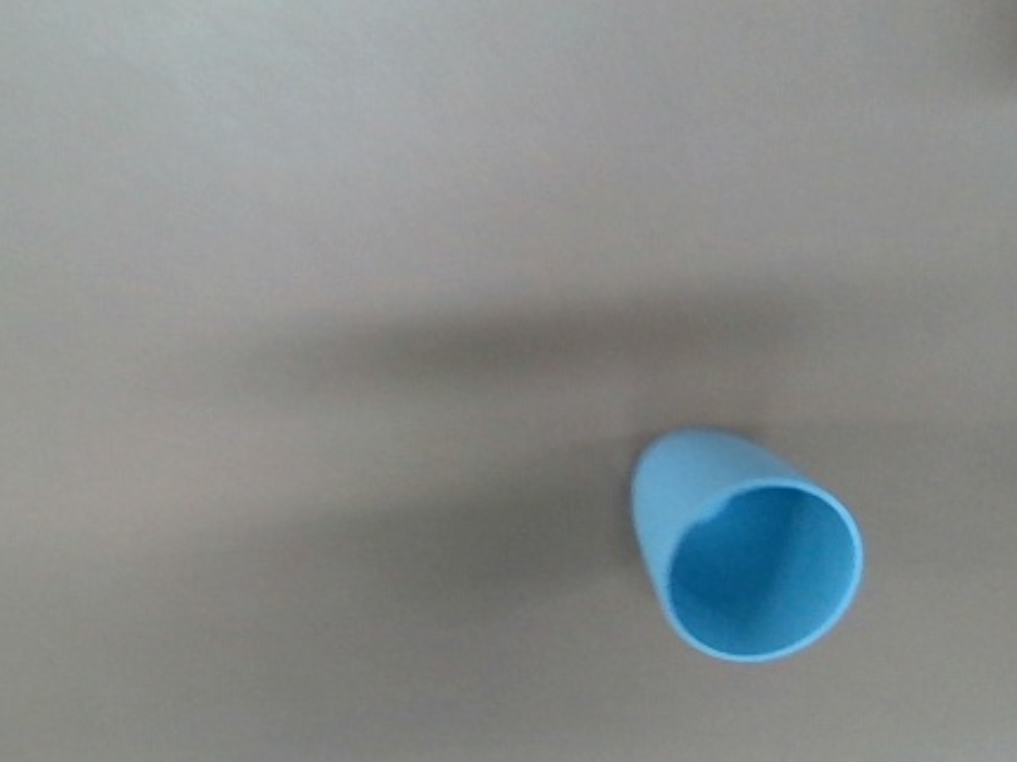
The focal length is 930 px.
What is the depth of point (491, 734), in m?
0.500
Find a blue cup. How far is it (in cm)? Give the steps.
Location: (749, 601)
Edges: (633, 479), (834, 621)
Span in the image = sqrt((834 - 633)^2 + (621 - 479)^2) = 246 px
Real span ≈ 10.6 cm
Distance = focal length * real span / span in the image = 930 * 10.6 / 246 = 40.1 cm
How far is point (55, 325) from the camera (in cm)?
41.7
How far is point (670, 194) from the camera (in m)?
0.402
